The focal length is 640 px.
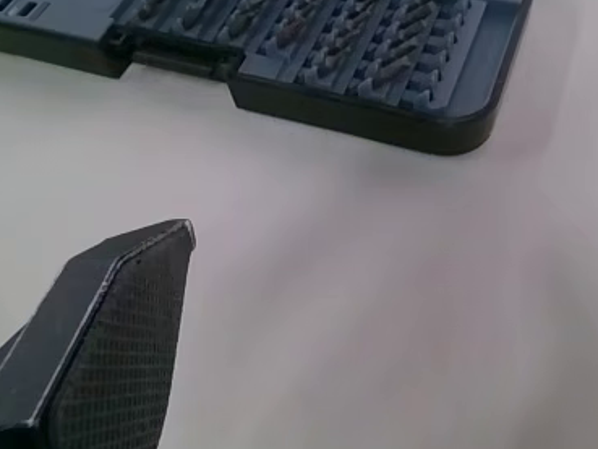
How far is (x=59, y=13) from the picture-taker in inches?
8.72

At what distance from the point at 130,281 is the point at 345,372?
8.5cm

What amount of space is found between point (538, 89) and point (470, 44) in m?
0.029

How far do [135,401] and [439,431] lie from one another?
8.5 cm

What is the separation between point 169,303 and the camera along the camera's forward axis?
9.3 cm

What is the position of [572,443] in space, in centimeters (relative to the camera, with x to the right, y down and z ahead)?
(5.7, 4.6, 13.2)

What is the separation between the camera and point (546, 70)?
0.205m

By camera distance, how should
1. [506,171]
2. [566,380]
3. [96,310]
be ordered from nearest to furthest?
1. [96,310]
2. [566,380]
3. [506,171]

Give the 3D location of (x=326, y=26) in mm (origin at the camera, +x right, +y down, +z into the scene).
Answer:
(9, -63, 203)

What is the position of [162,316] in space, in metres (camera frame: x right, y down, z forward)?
(-0.019, 0.013, 0.089)

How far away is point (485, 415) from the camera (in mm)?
140

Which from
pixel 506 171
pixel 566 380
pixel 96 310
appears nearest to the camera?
pixel 96 310

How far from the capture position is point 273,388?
0.492ft

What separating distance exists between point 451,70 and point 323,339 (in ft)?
0.291

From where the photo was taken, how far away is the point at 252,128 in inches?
8.08

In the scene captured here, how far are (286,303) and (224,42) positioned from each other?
3.51 inches

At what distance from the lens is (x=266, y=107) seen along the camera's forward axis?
0.659 feet

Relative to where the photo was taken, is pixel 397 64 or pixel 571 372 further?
pixel 397 64

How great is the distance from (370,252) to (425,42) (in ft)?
0.227

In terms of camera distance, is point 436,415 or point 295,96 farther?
point 295,96

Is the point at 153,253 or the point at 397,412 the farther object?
the point at 397,412

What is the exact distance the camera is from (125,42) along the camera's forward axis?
0.215 m

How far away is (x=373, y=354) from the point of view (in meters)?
0.153
